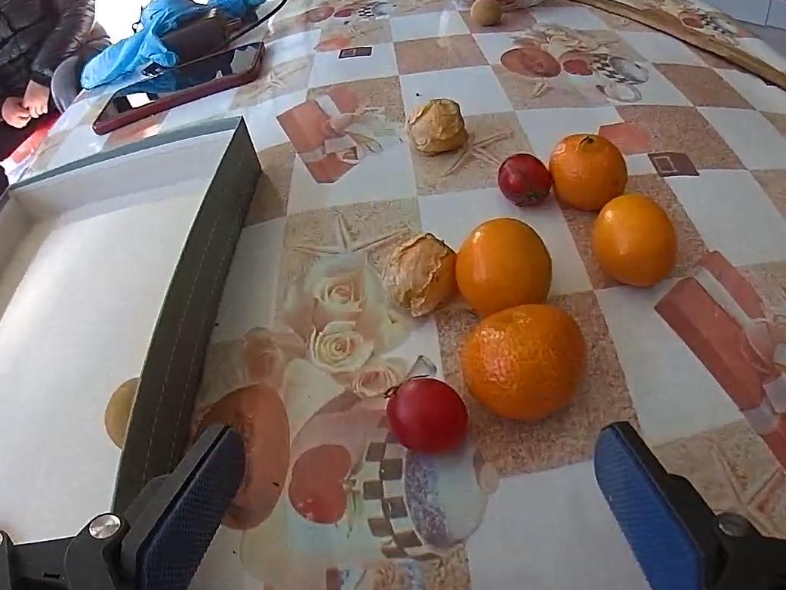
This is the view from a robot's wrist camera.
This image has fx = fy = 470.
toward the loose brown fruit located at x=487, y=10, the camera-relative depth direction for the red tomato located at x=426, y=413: farther
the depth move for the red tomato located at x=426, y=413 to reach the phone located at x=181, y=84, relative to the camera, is farther
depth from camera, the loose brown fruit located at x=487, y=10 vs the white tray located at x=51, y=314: farther
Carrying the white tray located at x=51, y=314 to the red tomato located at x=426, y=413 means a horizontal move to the right in the frame.
